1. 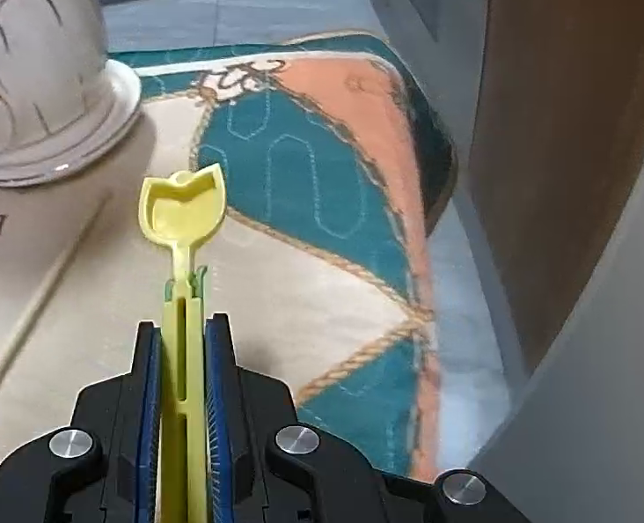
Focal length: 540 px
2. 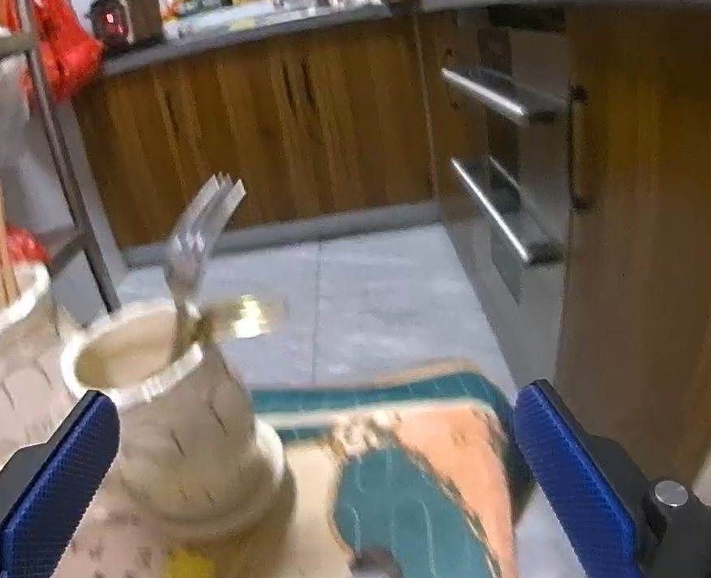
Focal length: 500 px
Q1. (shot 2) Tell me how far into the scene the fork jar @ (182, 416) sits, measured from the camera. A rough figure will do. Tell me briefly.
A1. The fork jar @ (182, 416) sits about 21 cm away.

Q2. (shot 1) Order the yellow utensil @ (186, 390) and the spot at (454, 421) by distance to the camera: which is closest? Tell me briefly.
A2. That's the yellow utensil @ (186, 390).

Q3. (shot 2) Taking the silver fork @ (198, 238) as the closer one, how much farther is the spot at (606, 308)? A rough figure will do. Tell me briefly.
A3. Around 30 cm deeper.

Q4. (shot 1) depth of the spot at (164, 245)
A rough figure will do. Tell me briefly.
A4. It's 13 cm away.

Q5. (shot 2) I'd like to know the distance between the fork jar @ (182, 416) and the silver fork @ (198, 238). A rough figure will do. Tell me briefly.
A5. About 8 cm apart.

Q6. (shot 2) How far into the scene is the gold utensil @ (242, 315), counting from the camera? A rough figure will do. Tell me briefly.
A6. Close to 23 cm.

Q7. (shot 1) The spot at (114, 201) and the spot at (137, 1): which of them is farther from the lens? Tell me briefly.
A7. Probably the spot at (137, 1).

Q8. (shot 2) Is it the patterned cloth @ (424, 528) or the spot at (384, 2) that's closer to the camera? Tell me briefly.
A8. The patterned cloth @ (424, 528) is nearer.

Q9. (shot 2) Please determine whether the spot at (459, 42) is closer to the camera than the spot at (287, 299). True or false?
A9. true

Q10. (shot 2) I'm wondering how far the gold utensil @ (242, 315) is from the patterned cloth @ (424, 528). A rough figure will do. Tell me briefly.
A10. Somewhere around 15 cm.

